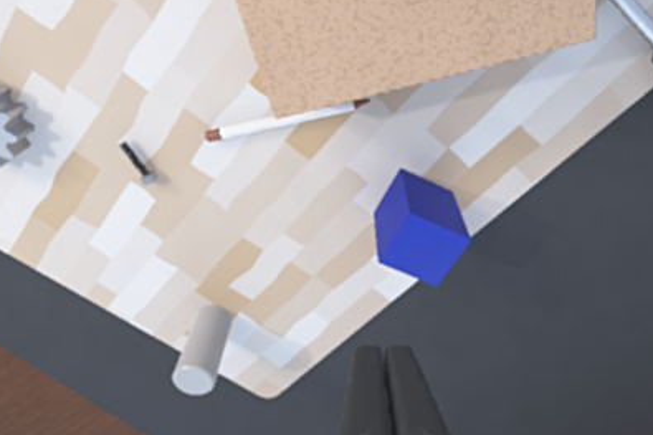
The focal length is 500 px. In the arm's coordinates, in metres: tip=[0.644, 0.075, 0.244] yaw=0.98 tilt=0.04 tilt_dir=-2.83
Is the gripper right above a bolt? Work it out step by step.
Bolt: at (138, 164)
Spot straight below the gripper: (361, 97)
Gap right in the image ≈ -0.149 m
Gap up in the image ≈ -0.061 m
Image right, in the arm's axes = (cos(yaw), sin(yaw)) = (cos(0.98), sin(0.98)) = (0.557, 0.830)
Image up, in the arm's axes = (-sin(yaw), cos(yaw)) = (-0.830, 0.557)
Move = gap right × image right + gap up × image up = -0.149 × (0.557, 0.830) + (-0.061) × (-0.830, 0.557) = (-0.032, -0.158) m
Goal = tip + move = (0.644, 0.075) + (-0.032, -0.158) = (0.612, -0.083) m
Length of the move = √((-0.032)² + (-0.158)²) = 0.161 m
Lined up (within 0.02 m)? 0.161 ≥ 0.02, so no
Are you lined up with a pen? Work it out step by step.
Pen: at (271, 123)
Spot straight below the gripper: (361, 97)
Gap right in the image ≈ -0.055 m
Gap up in the image ≈ -0.032 m
Image right, in the arm's axes = (cos(yaw), sin(yaw)) = (cos(0.98), sin(0.98)) = (0.557, 0.830)
Image up, in the arm's axes = (-sin(yaw), cos(yaw)) = (-0.830, 0.557)
Move = gap right × image right + gap up × image up = -0.055 × (0.557, 0.830) + (-0.032) × (-0.830, 0.557) = (-0.004, -0.063) m
Goal = tip + move = (0.644, 0.075) + (-0.004, -0.063) = (0.640, 0.012) m
Length of the move = √((-0.004)² + (-0.063)²) = 0.063 m
Lined up (within 0.02 m)? 0.063 ≥ 0.02, so no
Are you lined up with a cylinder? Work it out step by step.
Cylinder: at (204, 351)
Spot straight below the gripper: (361, 97)
Gap right in the image ≈ -0.111 m
Gap up in the image ≈ -0.191 m
Image right, in the arm's axes = (cos(yaw), sin(yaw)) = (cos(0.98), sin(0.98)) = (0.557, 0.830)
Image up, in the arm's axes = (-sin(yaw), cos(yaw)) = (-0.830, 0.557)
Move = gap right × image right + gap up × image up = -0.111 × (0.557, 0.830) + (-0.191) × (-0.830, 0.557) = (0.097, -0.199) m
Goal = tip + move = (0.644, 0.075) + (0.097, -0.199) = (0.741, -0.124) m
Length of the move = √(0.097² + (-0.199)²) = 0.221 m
Lined up (within 0.02 m)? 0.221 ≥ 0.02, so no
